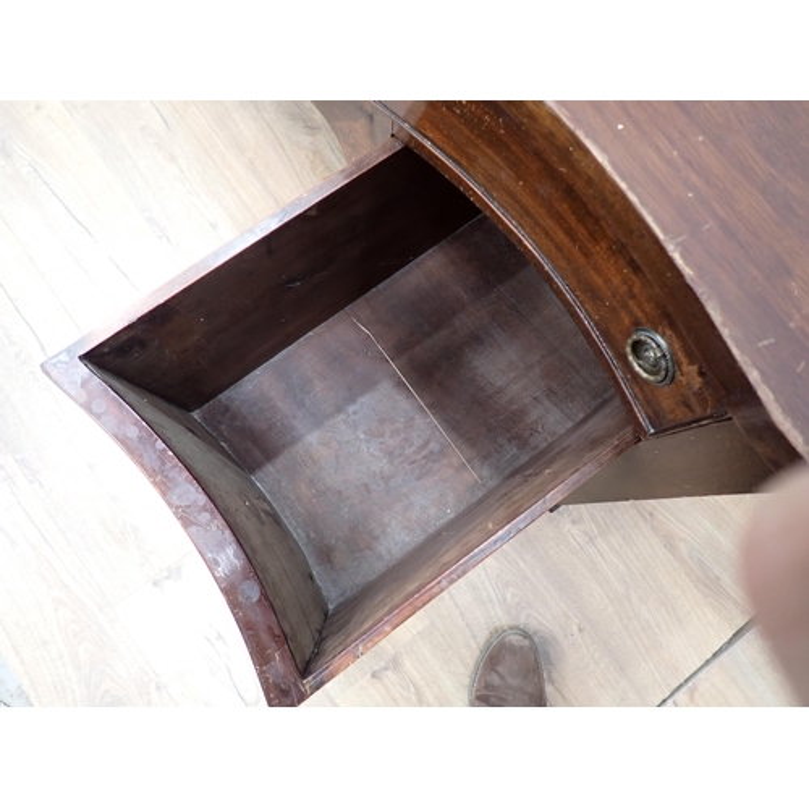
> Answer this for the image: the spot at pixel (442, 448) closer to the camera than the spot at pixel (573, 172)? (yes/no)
No.
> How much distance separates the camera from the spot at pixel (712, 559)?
1.64 m.
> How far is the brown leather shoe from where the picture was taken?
1.59 m.
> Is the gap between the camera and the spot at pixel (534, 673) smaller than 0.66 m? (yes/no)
No.
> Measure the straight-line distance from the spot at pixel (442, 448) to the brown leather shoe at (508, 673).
0.35 m.
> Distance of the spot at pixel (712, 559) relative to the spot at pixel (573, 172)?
0.76 m.
